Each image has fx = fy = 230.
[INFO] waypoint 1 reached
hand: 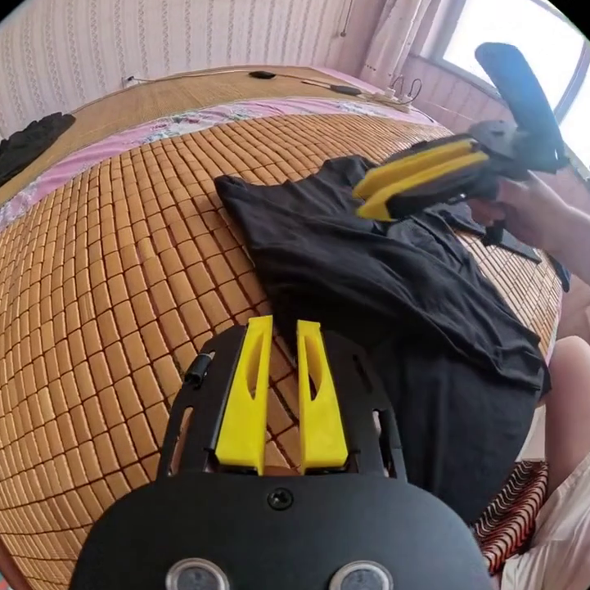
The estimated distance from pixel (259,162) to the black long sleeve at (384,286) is twelve inches.
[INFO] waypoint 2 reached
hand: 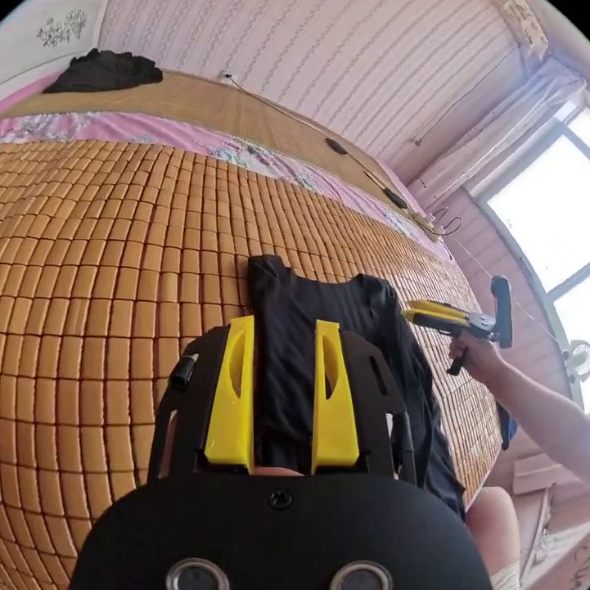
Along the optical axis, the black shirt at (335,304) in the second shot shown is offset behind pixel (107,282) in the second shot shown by seven inches.
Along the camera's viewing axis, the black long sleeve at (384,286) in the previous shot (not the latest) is ten inches out.
